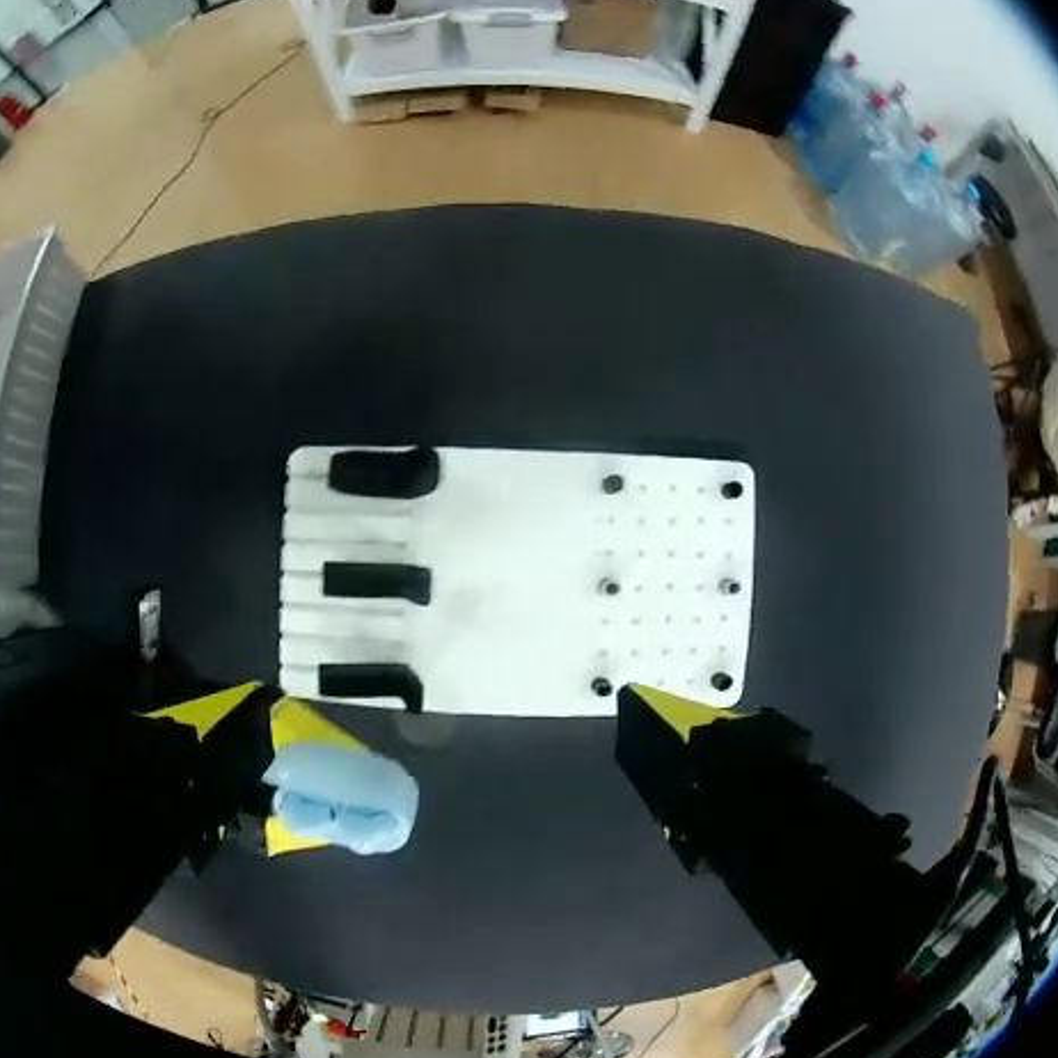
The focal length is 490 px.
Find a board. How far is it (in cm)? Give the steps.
Location: (516, 527)
Opposite edges: (511, 716), (520, 450)
Size in pixels = sqrt((520 - 511)^2 + (716 - 450)^2) = 266 px
Actual size ≈ 15.9 cm
Distance from the camera = focal length * actual size / size in pixels = 490 * 15.9 / 266 = 29.3 cm
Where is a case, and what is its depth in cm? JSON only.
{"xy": [337, 795], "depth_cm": 13.4}
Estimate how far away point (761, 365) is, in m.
0.28
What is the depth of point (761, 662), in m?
0.27
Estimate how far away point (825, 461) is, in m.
0.27
